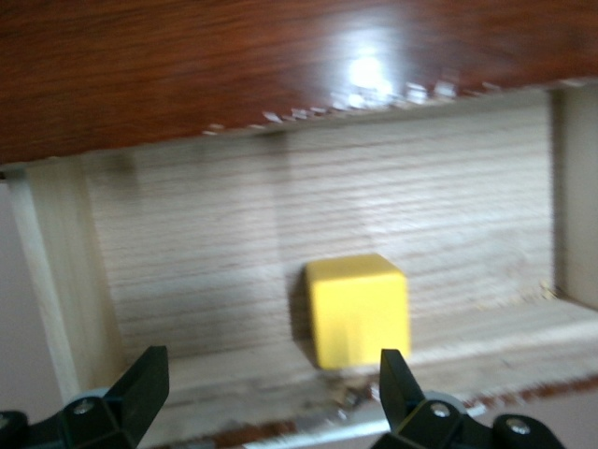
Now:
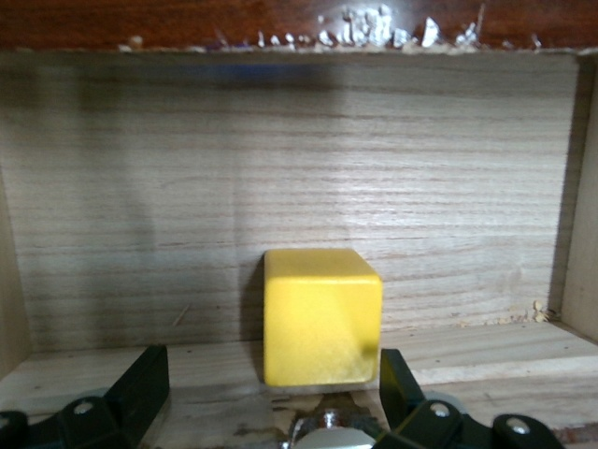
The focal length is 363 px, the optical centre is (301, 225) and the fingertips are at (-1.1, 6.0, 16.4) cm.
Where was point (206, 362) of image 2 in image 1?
[267, 359]
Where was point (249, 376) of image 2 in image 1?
[305, 365]
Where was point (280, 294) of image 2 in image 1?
[322, 295]
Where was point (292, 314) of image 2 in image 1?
[333, 311]
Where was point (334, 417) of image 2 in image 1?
[379, 390]
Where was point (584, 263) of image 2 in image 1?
[579, 243]
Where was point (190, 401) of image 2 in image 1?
[260, 388]
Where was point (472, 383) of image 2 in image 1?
[490, 354]
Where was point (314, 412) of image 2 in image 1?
[361, 386]
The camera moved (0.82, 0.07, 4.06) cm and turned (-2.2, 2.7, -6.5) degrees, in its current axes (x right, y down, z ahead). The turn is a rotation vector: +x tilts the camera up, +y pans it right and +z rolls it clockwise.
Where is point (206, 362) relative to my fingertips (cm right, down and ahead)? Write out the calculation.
Match in image 1: (267, 359)
Lens distortion: small
Corrected for the turn = (267, 359) rotated by (2.2, -2.7, 6.5) degrees = (236, 339)
Parallax in x = 236 - 206 = 30 px
Pixels from centre = 236 - 301 = -65 px
Depth = (focal length * move right - pixels from centre * move ahead) / parallax = (363 * 0.82 - (-65) * 4.06) / 30 = (297.66 - (-263.9)) / 30 = 561.56 / 30 = 18.7 cm
Right of the camera = (x - centre x) * depth / focal length = (206 - 301) * 18.7 / 363 = -4.9 cm
Down from the camera = (y - centre y) * depth / focal length = (362 - 225) * 18.7 / 363 = 7.1 cm
Offset = (right, down, depth) - fingertips = (-4.9, 7.1, 18.7) - (-1.1, 6.0, 16.4) = (-3.8, 1.1, 2.3) cm
Between the fingers? no
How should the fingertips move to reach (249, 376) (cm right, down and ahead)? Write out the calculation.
Match in image 1: (305, 365)
Lens distortion: small
Corrected for the turn = (305, 365) rotated by (2.2, -2.7, 6.5) degrees = (273, 348)
Parallax in y = 348 - 376 = -28 px
Pixels from centre = 348 - 225 = 123 px
Depth = (focal length * move down - pixels from centre * move ahead) / parallax = (363 * 0.07 - 123 * 4.06) / (-28) = (25.41 - 499.38) / (-28) = -473.97 / (-28) = 16.9 cm
Right of the camera = (x - centre x) * depth / focal length = (249 - 301) * 16.9 / 363 = -2.4 cm
Down from the camera = (y - centre y) * depth / focal length = (376 - 225) * 16.9 / 363 = 7.0 cm
Offset = (right, down, depth) - fingertips = (-2.4, 7.0, 16.9) - (-1.1, 6.0, 16.4) = (-1.3, 1.0, 0.5) cm
Between the fingers? maybe
